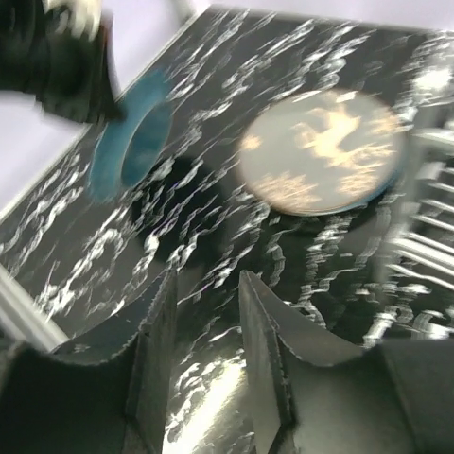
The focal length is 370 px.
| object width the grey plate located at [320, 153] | 0.209 m |
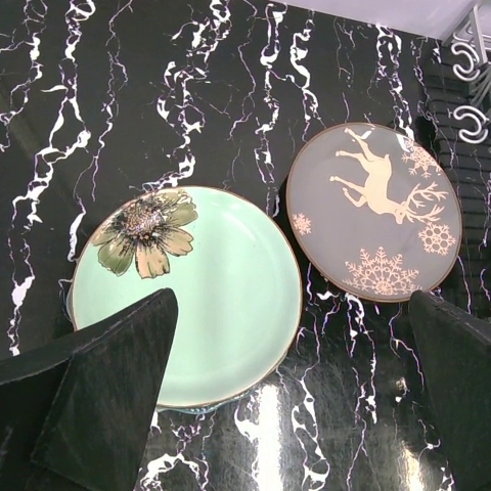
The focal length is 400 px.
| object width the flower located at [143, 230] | 0.057 m |
